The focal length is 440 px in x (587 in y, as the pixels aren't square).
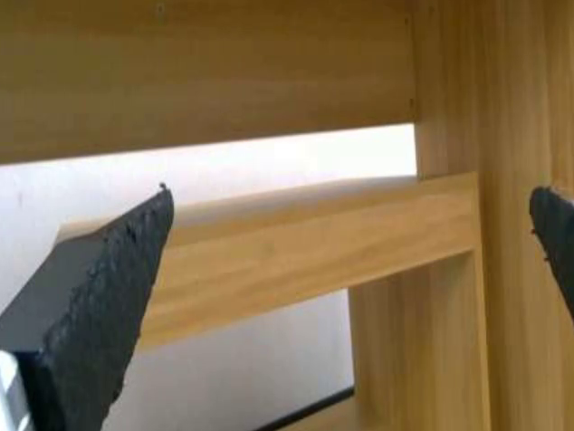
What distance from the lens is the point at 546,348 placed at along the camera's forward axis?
63.9 centimetres

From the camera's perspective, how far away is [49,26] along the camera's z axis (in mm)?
590

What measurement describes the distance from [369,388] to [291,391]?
0.201 metres

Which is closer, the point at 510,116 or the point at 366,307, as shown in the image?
the point at 510,116

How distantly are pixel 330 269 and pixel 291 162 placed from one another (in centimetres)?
53.6

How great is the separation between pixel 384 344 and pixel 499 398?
0.787ft

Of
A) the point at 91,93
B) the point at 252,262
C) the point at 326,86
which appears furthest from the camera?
the point at 326,86

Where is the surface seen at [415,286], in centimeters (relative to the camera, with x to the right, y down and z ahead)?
(23.7, 9.8, 79.6)

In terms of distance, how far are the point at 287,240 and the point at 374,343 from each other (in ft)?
1.610

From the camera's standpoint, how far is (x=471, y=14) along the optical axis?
705 mm

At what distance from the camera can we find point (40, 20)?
58.6cm

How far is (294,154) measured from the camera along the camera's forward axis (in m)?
1.057

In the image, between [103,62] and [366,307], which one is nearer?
[103,62]

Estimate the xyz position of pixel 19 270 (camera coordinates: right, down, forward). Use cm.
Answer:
(-48.9, 7.5, 83.7)

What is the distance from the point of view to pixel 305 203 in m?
0.541

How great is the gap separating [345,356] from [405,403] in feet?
0.928

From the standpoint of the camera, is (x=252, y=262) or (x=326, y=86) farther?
(x=326, y=86)

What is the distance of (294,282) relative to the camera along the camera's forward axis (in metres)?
0.523

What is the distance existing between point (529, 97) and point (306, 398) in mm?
727

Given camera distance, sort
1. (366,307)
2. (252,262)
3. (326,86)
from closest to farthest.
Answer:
(252,262) → (326,86) → (366,307)

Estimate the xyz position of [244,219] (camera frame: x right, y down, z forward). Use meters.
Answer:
(-0.046, 0.003, 0.500)

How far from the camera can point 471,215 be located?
0.633 metres

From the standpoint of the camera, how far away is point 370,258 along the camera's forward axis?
0.564m
